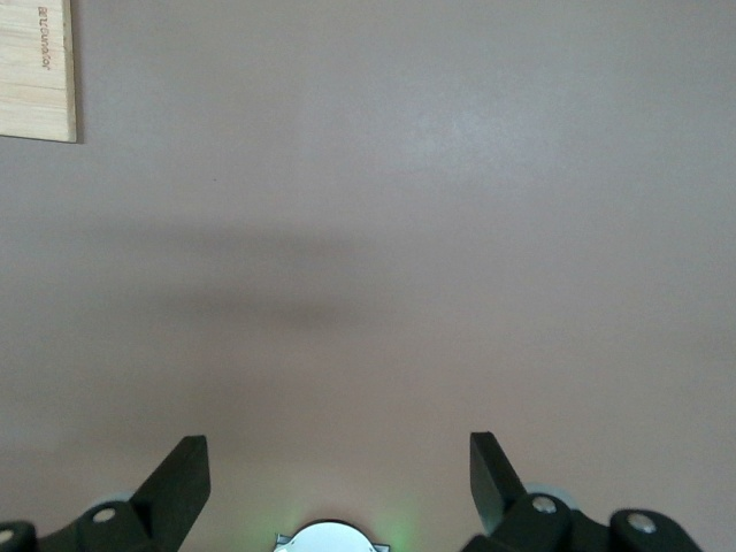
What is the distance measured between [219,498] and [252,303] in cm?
33.0

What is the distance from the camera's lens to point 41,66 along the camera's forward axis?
548 millimetres

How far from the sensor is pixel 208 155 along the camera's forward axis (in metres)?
0.584

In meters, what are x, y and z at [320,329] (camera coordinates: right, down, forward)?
(-0.072, 0.073, 0.633)

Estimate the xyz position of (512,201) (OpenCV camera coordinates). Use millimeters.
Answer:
(187, -101, 588)

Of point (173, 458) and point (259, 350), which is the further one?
point (259, 350)

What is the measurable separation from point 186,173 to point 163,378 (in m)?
0.303

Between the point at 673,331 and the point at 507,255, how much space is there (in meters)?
0.264

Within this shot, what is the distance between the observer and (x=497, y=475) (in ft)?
0.395

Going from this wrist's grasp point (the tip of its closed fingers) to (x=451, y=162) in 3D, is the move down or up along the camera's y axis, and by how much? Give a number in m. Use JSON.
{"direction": "up", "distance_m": 0.210}

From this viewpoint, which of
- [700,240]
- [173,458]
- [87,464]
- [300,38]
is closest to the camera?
[173,458]

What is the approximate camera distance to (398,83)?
22.00 inches

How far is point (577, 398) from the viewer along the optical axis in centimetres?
64.8

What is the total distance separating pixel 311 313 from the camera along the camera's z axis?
0.628 meters

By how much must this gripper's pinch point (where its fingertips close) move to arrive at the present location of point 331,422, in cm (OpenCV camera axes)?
(-4.8, 15.7, 50.1)

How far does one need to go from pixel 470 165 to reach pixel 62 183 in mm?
547

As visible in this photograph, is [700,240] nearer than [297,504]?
Yes

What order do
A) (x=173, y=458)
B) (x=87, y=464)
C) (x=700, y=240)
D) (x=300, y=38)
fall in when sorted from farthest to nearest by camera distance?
(x=87, y=464)
(x=700, y=240)
(x=300, y=38)
(x=173, y=458)

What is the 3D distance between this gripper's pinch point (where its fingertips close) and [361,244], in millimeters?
454

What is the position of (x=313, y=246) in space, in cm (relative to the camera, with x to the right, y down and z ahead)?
(-7.8, -4.2, 60.7)

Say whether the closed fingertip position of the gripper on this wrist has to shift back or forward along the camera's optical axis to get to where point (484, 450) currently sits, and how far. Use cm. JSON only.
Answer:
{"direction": "back", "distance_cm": 2.9}

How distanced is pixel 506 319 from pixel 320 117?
0.371 m

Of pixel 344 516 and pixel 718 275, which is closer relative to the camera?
pixel 718 275

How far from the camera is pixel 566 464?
672 mm

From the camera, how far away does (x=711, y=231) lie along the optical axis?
0.591 m

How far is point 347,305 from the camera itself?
2.049 ft

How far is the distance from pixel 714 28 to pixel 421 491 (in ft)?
2.409
